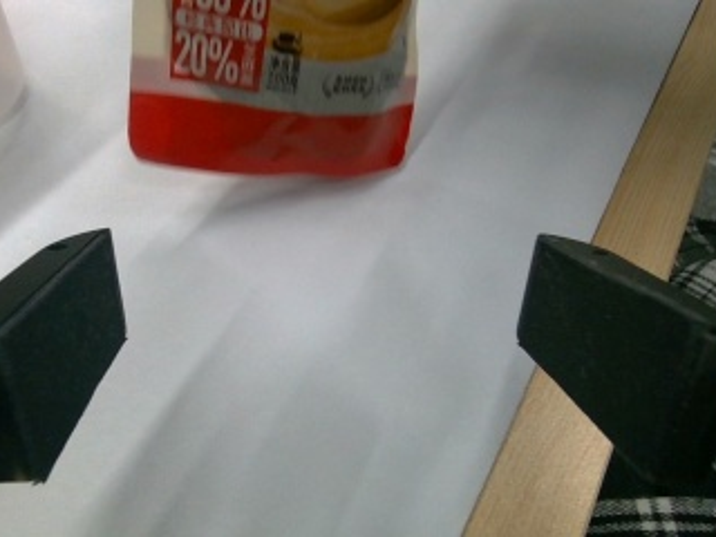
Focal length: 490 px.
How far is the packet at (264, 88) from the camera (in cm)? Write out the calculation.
True size ≈ 8.6 cm
Edge pixels: (130, 88), (415, 88)
Size in pixels = 415 - 130 = 285 px
Distance from the camera = focal length × true size / size in pixels = 490 × 8.6 / 285 = 14.8 cm
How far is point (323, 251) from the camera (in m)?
0.156
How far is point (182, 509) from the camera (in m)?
0.116
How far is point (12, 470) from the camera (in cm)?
7.0
